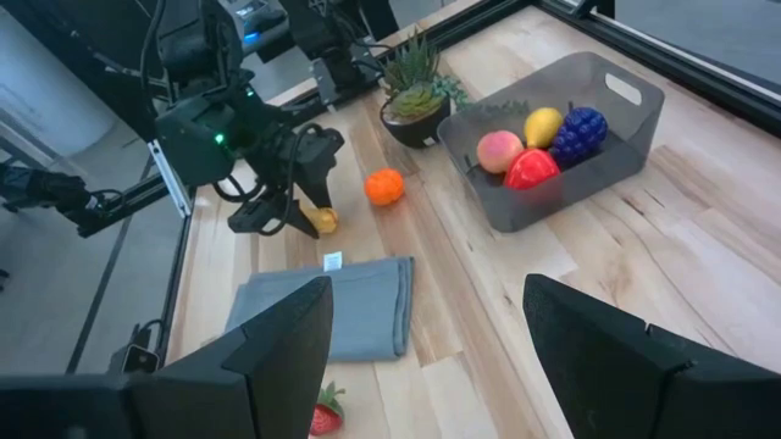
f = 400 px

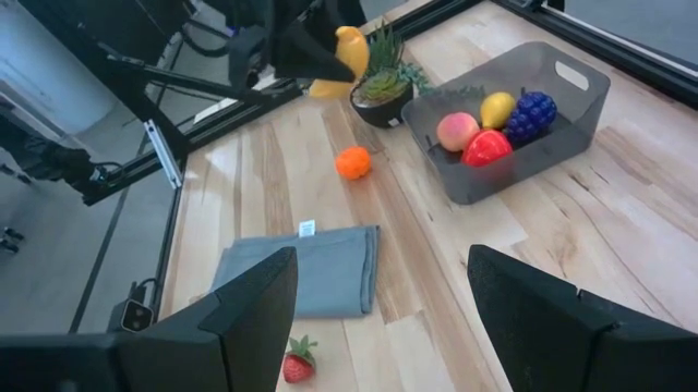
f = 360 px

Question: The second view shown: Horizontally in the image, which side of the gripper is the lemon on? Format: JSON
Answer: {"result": "right"}

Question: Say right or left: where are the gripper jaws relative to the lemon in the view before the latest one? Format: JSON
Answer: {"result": "left"}

